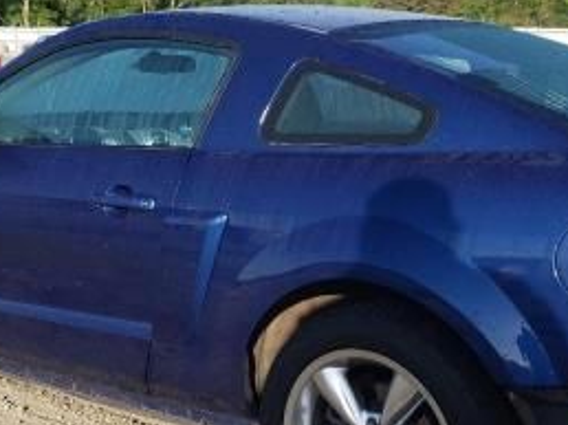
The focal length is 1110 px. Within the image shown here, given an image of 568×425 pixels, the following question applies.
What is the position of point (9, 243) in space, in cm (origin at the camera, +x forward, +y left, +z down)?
(387, 95, 11)

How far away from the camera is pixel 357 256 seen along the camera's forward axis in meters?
2.94

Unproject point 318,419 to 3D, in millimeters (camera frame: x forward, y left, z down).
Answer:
(3171, -99, 599)

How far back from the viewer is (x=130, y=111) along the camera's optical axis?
3722 mm

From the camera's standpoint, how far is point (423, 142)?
118 inches

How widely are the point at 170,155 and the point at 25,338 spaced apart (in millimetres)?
931

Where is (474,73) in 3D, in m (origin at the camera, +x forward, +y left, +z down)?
(3.18, -0.54, -0.39)

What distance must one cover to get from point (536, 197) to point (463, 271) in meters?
0.26

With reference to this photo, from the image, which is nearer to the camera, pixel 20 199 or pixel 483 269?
pixel 483 269

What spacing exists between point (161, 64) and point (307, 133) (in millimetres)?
705

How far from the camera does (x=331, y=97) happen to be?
324 centimetres

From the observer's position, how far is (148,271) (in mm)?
3435

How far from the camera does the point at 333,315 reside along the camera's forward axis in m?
3.04

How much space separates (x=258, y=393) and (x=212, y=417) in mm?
201

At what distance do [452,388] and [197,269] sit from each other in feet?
2.98

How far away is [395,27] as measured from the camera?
3.56 m

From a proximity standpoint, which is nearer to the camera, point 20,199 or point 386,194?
point 386,194

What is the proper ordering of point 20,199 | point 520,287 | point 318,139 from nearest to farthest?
point 520,287 → point 318,139 → point 20,199

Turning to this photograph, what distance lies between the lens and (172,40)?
12.1 ft

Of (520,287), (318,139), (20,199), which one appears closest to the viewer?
(520,287)

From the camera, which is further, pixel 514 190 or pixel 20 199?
pixel 20 199

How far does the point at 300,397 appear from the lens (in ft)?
10.3

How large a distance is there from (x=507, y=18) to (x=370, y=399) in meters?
72.5
